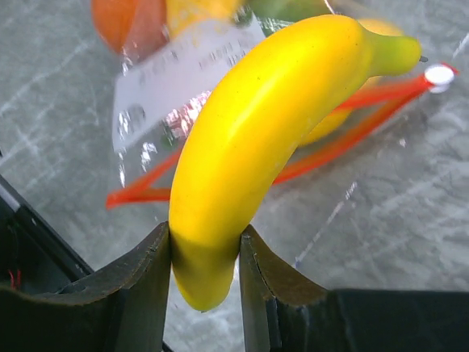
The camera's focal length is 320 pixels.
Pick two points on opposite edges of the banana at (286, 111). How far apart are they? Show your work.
Actual size ≈ 11.0 cm
Edges: (172, 251), (359, 23)
Apparent size = √((359 − 172)² + (251 − 23)²) = 295 px
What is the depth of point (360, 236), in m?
0.246
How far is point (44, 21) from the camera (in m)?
0.372
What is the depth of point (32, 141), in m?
0.354
